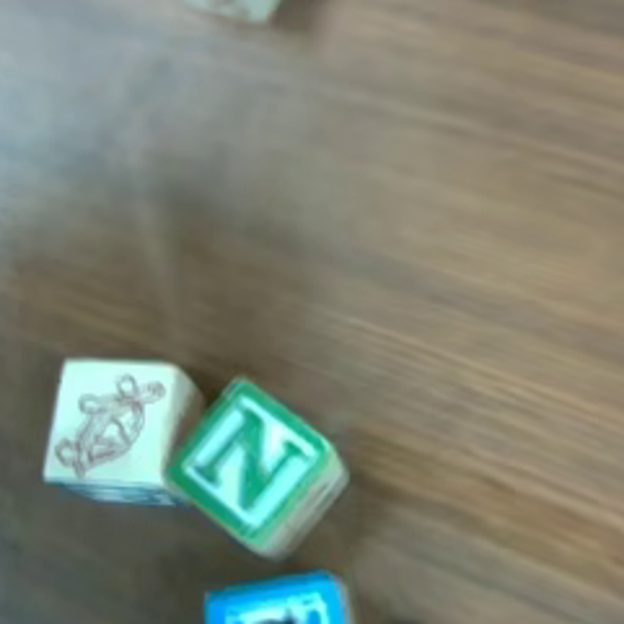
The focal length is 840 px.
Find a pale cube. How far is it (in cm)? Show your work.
Pixel: (128, 402)
Edges: (53, 417), (177, 440)
Apparent size = sqrt((177 - 53)**2 + (440 - 417)**2) = 126 px
Real size ~ 3.1 cm
Distance = focal length * real size / apparent size = 840 * 3.1 / 126 = 20.7 cm
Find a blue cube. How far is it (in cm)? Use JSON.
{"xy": [306, 599], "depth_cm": 18.4}
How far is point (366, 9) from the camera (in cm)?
27.0
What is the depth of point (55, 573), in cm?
22.3
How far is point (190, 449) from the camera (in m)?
0.198
